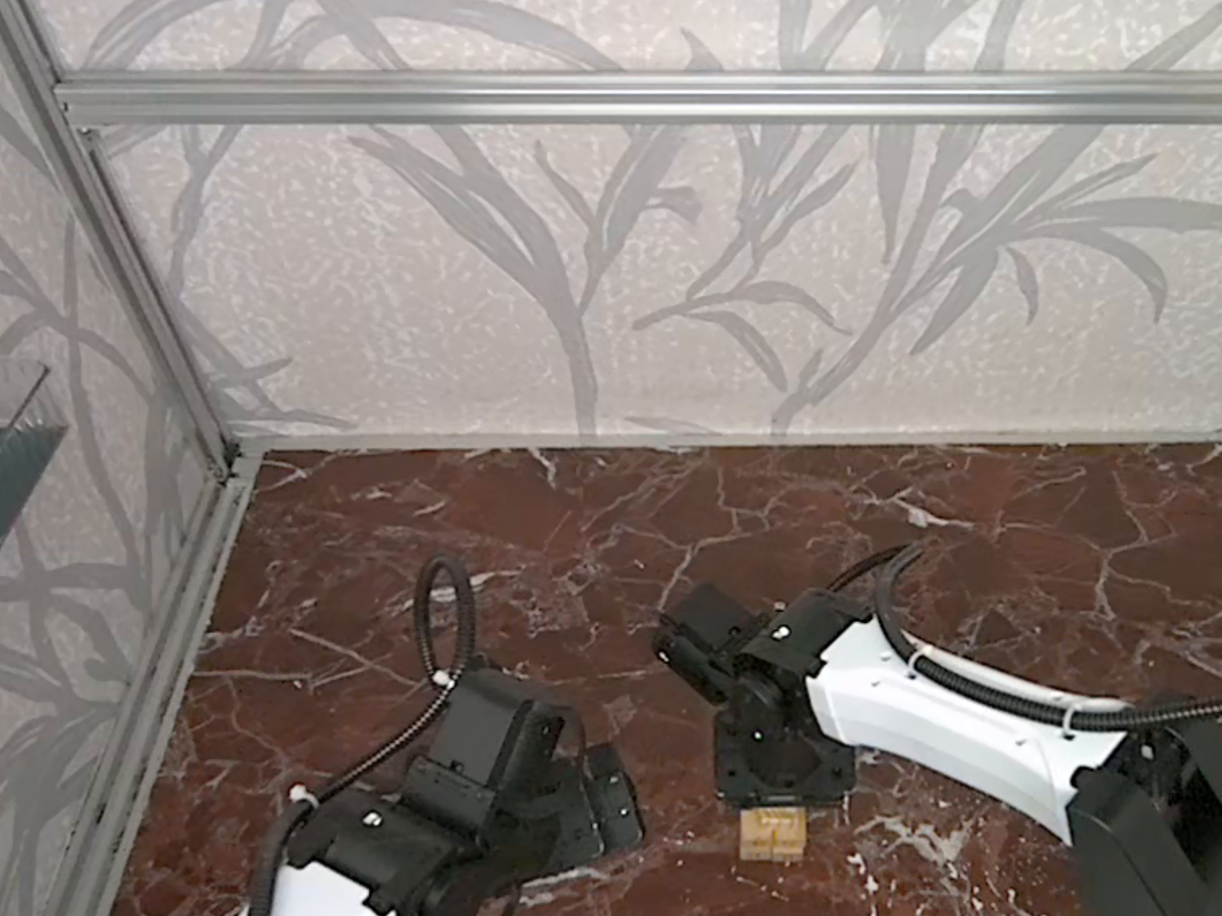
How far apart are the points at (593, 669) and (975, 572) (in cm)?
37.6
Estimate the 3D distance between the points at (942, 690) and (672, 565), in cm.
54.8
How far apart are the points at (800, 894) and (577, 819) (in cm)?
26.1
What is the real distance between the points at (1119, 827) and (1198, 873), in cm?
6.5
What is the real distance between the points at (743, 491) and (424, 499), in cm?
32.1
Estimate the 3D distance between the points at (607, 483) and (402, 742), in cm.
60.6
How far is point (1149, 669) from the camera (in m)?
1.072
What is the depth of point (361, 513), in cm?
118.9
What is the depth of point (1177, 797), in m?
0.614
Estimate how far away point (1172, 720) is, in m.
0.553
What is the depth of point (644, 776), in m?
1.000
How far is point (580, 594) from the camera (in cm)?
111.9
